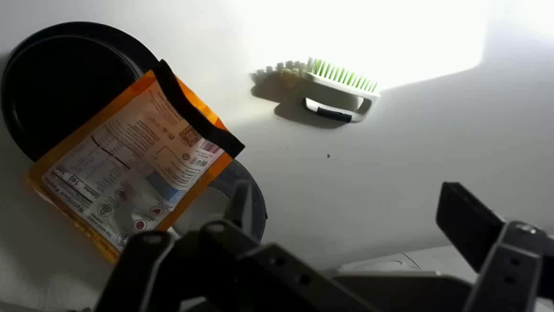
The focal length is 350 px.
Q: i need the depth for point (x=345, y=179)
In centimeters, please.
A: 47.4 centimeters
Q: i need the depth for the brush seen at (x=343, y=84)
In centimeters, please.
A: 42.8 centimeters
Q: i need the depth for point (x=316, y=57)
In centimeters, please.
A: 44.0 centimeters
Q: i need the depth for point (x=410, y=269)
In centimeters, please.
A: 46.2 centimeters
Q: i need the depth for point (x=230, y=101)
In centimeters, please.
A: 43.3 centimeters
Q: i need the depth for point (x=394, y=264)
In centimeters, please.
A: 47.5 centimeters
